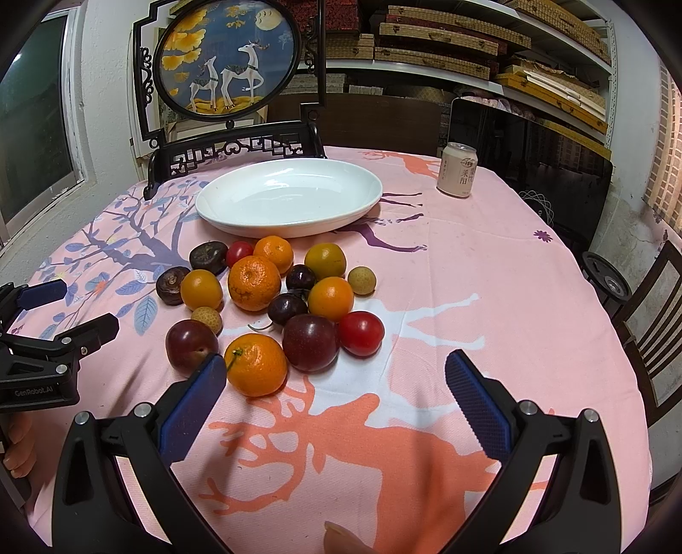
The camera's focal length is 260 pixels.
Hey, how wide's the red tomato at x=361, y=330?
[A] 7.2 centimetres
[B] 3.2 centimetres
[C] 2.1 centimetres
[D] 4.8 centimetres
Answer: [B] 3.2 centimetres
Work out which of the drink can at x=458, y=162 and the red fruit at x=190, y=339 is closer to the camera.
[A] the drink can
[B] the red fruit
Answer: [B] the red fruit
